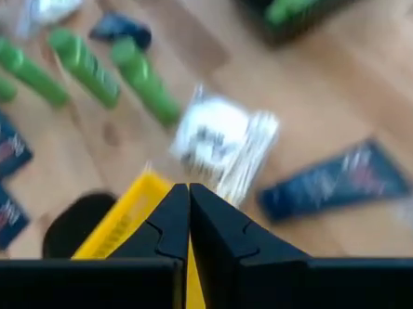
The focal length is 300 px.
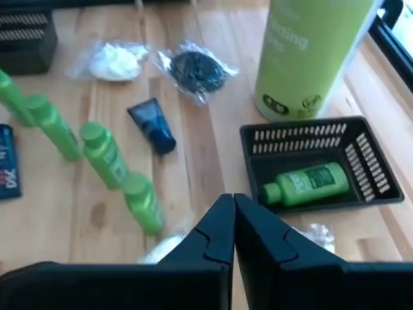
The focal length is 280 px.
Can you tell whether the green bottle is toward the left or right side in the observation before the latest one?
Left.
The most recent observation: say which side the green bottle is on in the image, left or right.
Right.
